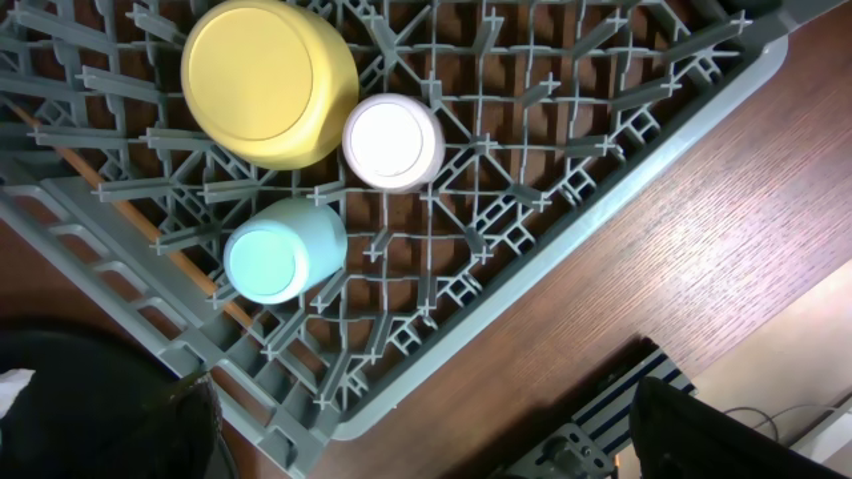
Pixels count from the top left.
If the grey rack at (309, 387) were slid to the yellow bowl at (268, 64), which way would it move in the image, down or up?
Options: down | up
up
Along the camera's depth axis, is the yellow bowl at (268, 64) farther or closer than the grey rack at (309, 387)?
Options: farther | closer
closer
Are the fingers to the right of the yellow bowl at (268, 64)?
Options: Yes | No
Yes
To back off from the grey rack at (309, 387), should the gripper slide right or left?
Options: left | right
right
